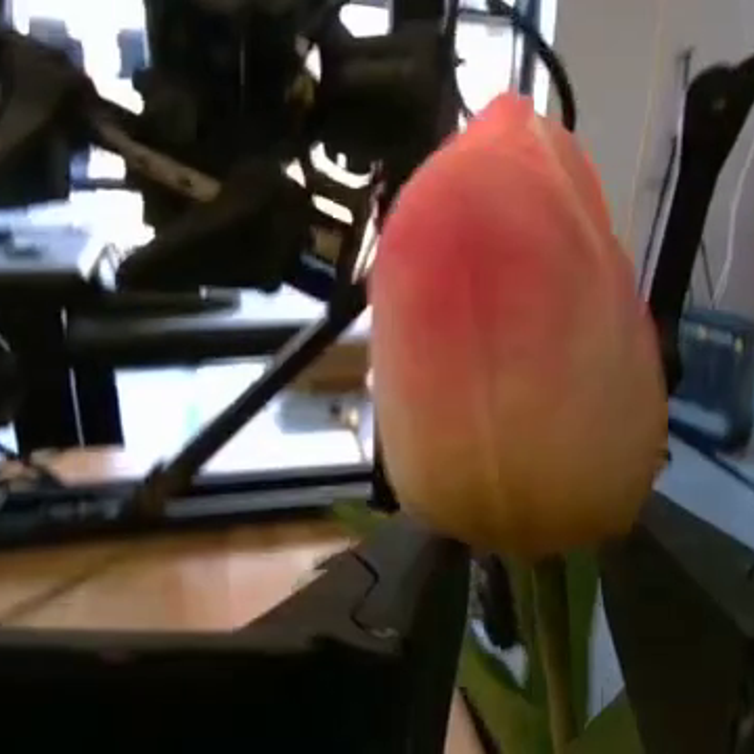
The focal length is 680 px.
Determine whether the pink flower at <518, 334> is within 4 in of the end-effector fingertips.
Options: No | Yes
Yes
